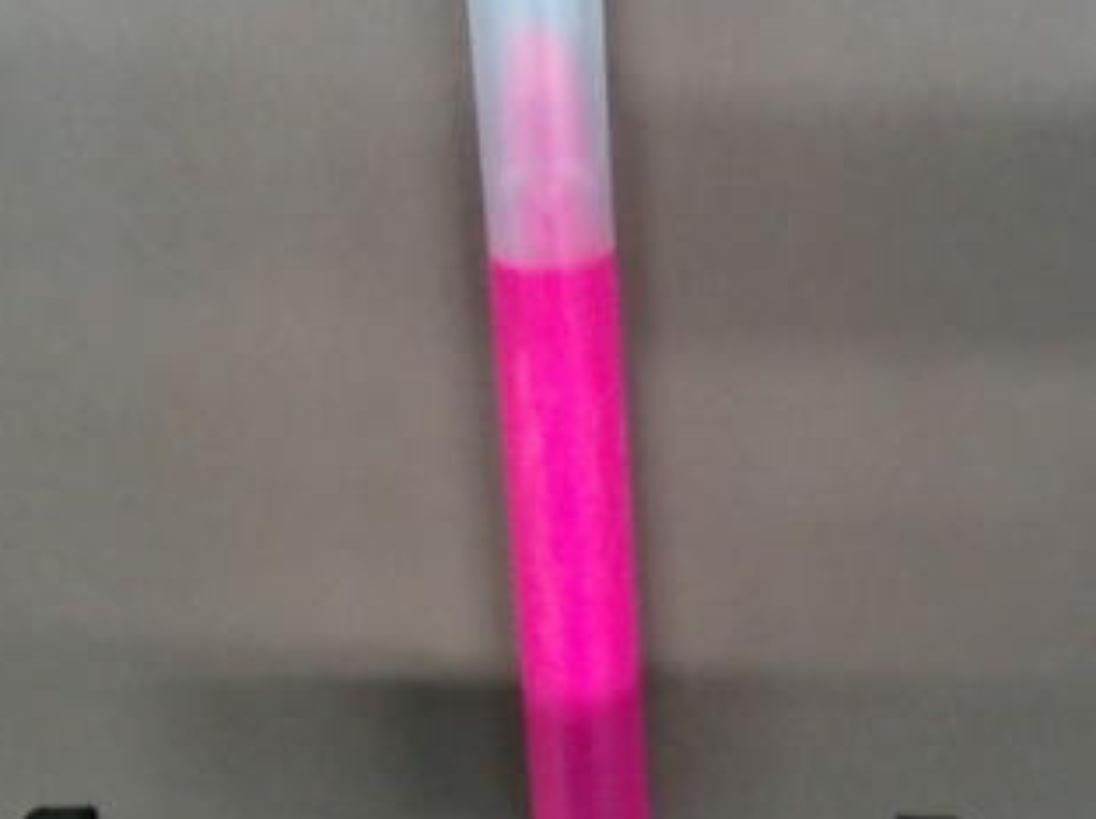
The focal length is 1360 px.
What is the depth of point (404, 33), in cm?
16.1
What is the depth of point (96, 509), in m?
0.180
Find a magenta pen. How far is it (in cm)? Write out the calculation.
Pixel: (533, 1)
Edge pixels: (505, 449), (624, 442)
Size in pixels = √((624 - 505)² + (449 - 442)²) = 119 px
Real size ≈ 1.5 cm
Distance from the camera = focal length · real size / size in pixels = 1360 · 1.5 / 119 = 17.1 cm
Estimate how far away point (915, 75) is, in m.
0.161
